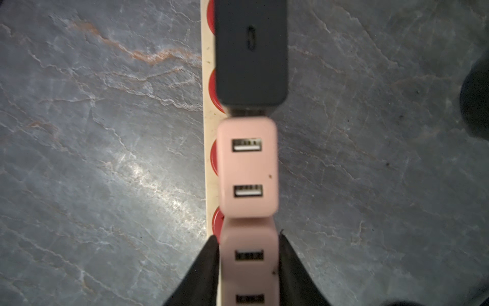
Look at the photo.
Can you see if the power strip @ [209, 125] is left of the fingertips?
Yep
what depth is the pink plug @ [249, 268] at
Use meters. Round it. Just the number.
0.08
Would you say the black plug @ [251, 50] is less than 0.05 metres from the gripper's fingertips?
Nope
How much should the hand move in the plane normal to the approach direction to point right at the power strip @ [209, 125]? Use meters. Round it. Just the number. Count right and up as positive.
(-0.03, 0.05)
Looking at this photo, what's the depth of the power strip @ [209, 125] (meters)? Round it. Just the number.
0.13
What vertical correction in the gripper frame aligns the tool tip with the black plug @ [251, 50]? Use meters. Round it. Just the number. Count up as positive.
0.09
